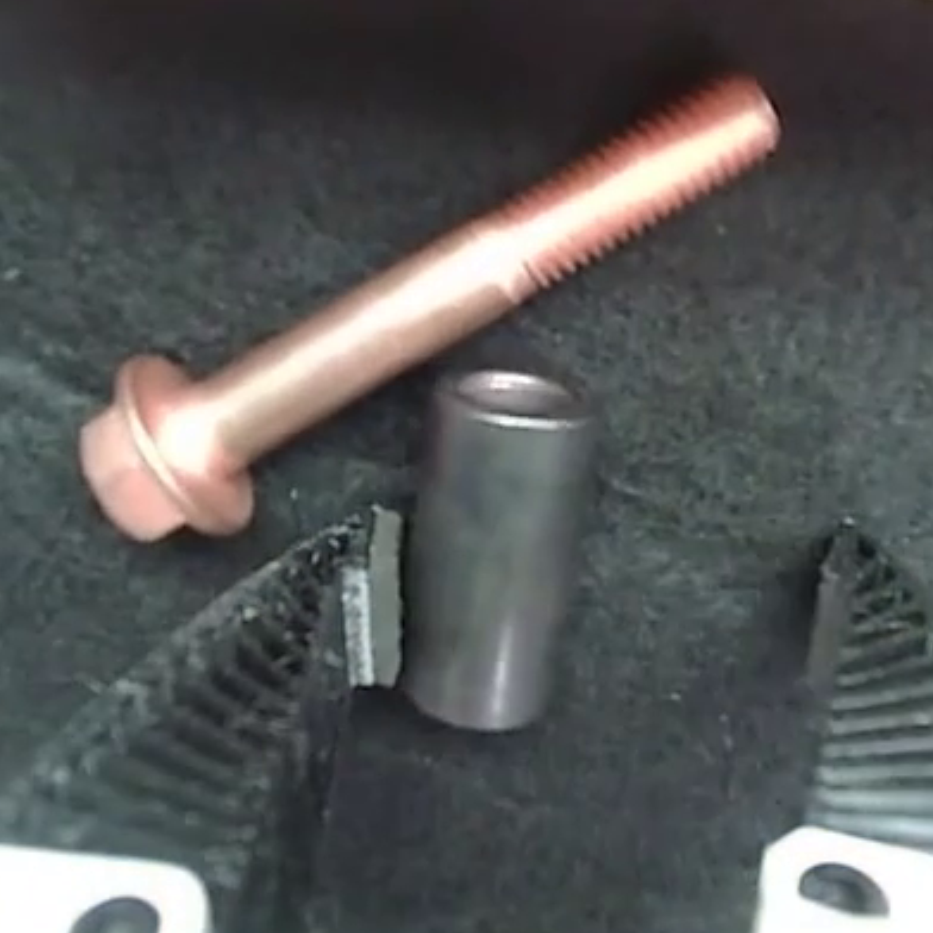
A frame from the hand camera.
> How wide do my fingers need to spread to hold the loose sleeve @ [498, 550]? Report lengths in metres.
0.021 m
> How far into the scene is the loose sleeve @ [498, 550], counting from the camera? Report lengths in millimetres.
126 mm
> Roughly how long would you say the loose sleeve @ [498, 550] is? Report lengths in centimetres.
4.3 cm
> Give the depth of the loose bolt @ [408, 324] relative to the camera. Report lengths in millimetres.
124 mm
